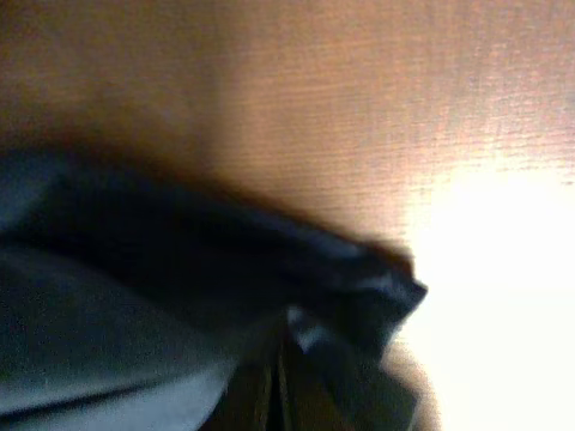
(1) Can you tell me whether the spot at pixel column 451, row 289 or the spot at pixel column 478, row 79 is closer to the camera?
Solution: the spot at pixel column 478, row 79
(2) what is distance between the spot at pixel column 362, row 174 and the spot at pixel column 258, row 263
Measure in cm.
Solution: roughly 4.5 centimeters
(3) Tell me the distance from the viewpoint to the spot at pixel column 446, row 314. Measure in cm.
Solution: roughly 13.6 centimeters
(4) Is the separation between the spot at pixel column 78, row 346 and the camera under 9 centimeters? (Y/N)
Solution: N
(5) Please verify whether the lens is less than 26 centimeters from the spot at pixel column 362, row 174. (Y/N)
Solution: Y
(6) What is the distance between the camera and the spot at pixel column 550, row 238 (cm)?
Solution: roughly 12.1 centimeters
(7) Depth of the spot at pixel column 258, row 263 from the viewer (cm)?
Solution: roughly 13.0 centimeters
